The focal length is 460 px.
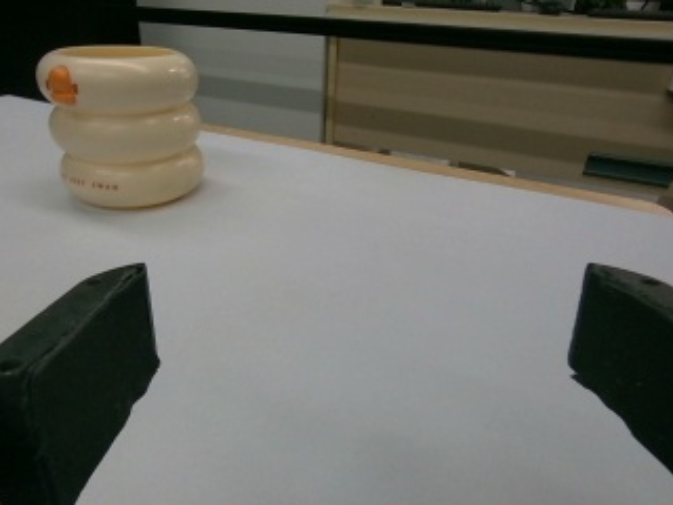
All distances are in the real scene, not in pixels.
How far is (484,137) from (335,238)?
1217 mm

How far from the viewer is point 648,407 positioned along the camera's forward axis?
0.078 meters

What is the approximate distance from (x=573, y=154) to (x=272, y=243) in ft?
4.174

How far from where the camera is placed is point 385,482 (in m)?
0.153

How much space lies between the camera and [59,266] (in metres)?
0.253

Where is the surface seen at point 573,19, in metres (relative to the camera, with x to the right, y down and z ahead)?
(0.605, -0.596, 1.185)

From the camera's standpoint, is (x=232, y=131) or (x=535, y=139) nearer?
(x=232, y=131)

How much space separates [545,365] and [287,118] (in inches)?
58.14

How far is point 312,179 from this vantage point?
1.294ft

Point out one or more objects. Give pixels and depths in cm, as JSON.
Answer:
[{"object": "cream ringed cup", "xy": [123, 125], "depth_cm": 29.1}]

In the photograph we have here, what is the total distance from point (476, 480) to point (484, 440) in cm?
1.8

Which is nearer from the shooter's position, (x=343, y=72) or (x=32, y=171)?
(x=32, y=171)

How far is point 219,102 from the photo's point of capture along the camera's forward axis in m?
1.632

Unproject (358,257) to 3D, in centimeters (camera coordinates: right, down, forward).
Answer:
(1.3, 0.3, 28.3)

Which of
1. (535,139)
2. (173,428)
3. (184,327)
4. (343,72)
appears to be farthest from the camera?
(343,72)

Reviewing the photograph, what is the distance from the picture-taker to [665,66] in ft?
3.755

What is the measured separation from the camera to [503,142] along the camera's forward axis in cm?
137.1

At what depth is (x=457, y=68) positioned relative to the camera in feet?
4.350
